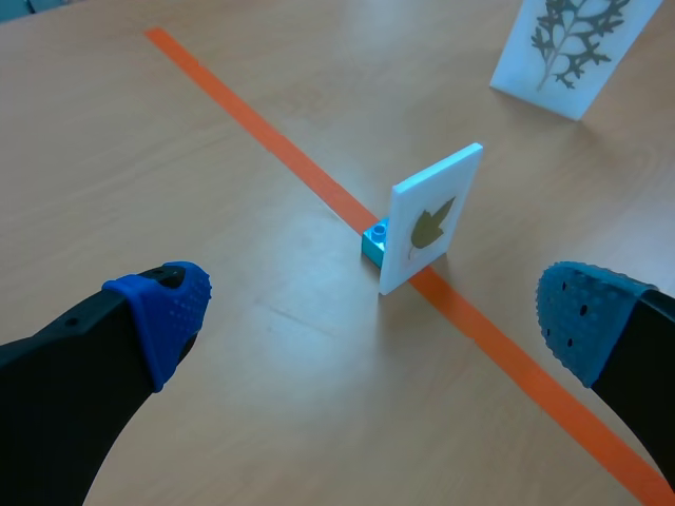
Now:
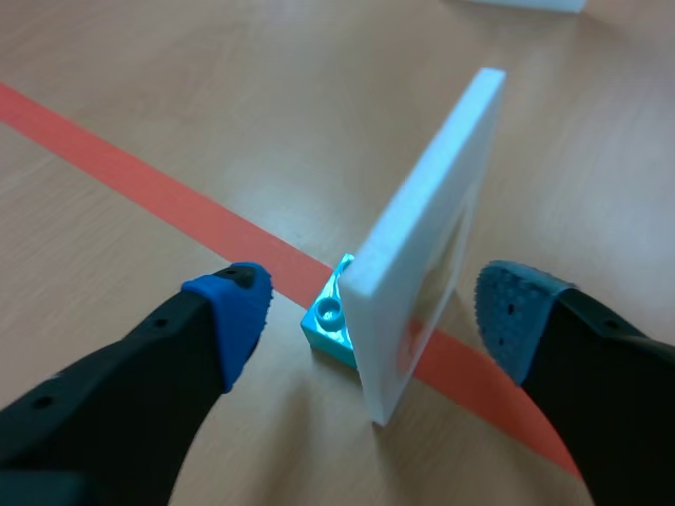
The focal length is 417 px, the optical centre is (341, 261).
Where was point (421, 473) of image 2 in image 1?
[400, 322]
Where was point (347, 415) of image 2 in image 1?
[371, 289]
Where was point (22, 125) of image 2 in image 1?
[219, 99]
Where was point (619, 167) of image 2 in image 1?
[560, 215]
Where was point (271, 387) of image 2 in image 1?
[336, 267]
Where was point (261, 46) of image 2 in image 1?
[370, 89]
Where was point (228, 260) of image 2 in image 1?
[326, 203]
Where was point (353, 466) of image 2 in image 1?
[368, 310]
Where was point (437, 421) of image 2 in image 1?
[415, 303]
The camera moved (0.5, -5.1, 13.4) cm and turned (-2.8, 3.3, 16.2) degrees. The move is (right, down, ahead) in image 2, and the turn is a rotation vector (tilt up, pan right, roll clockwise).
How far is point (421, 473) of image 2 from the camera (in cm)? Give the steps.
In image 1: (400, 322)
Lens distortion: small
Without the rotation = (400, 322) rotated by (2.8, -3.3, -16.2) degrees = (387, 286)
Parallax in y = 286 − 473 = -187 px
Pixels from centre = 286 − 261 = 25 px
Depth = (focal length × move down − pixels from centre × move ahead) ÷ parallax = (417 × (-5.1) − 25 × 13.4) ÷ (-187) = (-2126.7 − 335) ÷ (-187) = -2461.7 ÷ (-187) = 13.2 cm
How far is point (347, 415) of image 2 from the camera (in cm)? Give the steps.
In image 1: (371, 289)
Lens distortion: small
Without the rotation = (371, 289) rotated by (2.8, -3.3, -16.2) degrees = (351, 263)
Parallax in y = 263 − 415 = -152 px
Pixels from centre = 263 − 261 = 2 px
Depth = (focal length × move down − pixels from centre × move ahead) ÷ parallax = (417 × (-5.1) − 2 × 13.4) ÷ (-152) = (-2126.7 − 26.8) ÷ (-152) = -2153.5 ÷ (-152) = 14.2 cm
